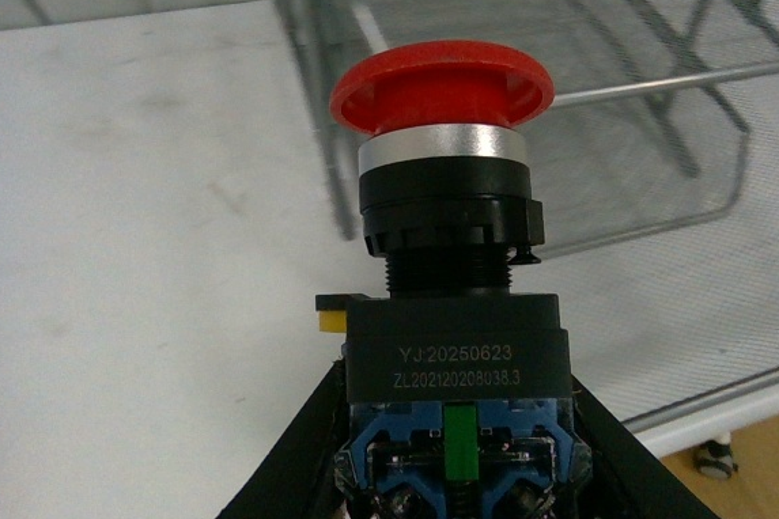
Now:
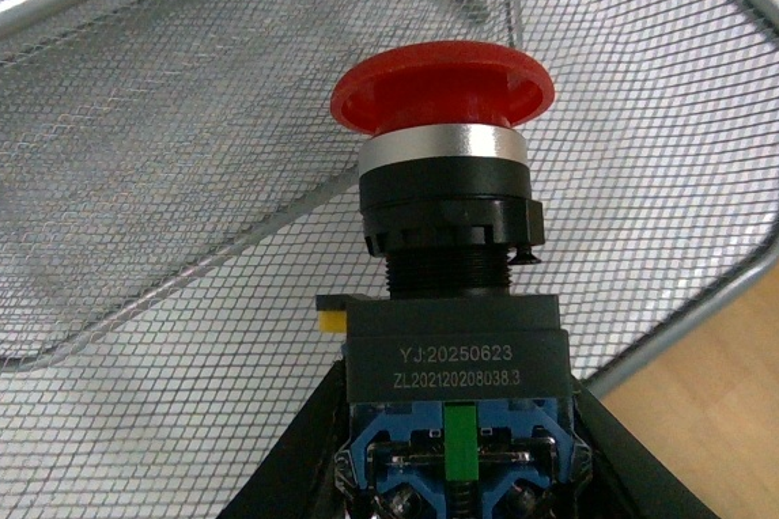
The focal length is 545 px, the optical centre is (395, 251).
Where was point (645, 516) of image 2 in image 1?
on the gripper
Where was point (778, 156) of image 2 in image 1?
out of view
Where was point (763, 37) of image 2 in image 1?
out of view
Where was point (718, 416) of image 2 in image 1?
out of view
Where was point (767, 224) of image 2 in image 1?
out of view
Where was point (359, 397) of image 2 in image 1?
on the gripper
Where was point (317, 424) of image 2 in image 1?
on the gripper
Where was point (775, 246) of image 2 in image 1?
out of view
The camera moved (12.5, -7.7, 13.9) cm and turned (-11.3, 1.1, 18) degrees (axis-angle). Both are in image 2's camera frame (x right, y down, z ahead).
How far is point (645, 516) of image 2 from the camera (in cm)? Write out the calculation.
Same point in image 1: it moves with the camera, so can't triangulate
Depth by eye ≈ 6.6 cm
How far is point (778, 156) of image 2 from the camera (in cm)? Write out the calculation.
Same point in image 1: out of view, so can't triangulate
Depth by eye ≈ 14.1 cm
